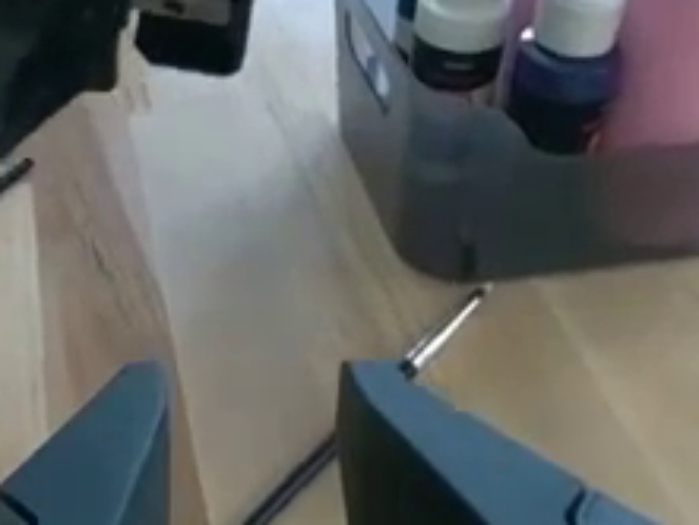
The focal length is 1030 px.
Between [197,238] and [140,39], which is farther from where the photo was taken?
[197,238]

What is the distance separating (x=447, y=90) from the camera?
37.0 cm

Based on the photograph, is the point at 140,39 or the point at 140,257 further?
the point at 140,257

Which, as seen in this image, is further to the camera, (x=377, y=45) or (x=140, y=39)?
(x=377, y=45)

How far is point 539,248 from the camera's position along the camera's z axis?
380mm

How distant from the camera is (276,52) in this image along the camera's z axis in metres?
0.499

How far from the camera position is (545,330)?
0.372 m

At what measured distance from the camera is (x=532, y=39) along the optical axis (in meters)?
0.361

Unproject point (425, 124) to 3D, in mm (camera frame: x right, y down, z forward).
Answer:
(24, -46, 350)

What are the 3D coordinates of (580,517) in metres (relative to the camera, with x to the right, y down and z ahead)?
(0.015, 0.017, 0.075)

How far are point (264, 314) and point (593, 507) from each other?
0.952 ft

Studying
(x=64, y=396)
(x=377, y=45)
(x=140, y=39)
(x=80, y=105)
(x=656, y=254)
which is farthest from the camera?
(x=80, y=105)

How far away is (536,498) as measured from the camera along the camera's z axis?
78mm

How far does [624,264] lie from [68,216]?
210 millimetres

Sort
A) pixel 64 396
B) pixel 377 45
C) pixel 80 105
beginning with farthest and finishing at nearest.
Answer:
pixel 80 105 → pixel 377 45 → pixel 64 396

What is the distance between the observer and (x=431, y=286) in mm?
383

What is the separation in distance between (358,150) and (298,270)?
2.71 inches

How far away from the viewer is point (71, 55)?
0.876ft

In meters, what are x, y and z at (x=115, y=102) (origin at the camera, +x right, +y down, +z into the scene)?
(-0.107, -0.073, 0.455)

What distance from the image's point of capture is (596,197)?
36.7 cm

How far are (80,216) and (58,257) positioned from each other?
2.5cm

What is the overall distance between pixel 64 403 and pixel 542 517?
0.272 m
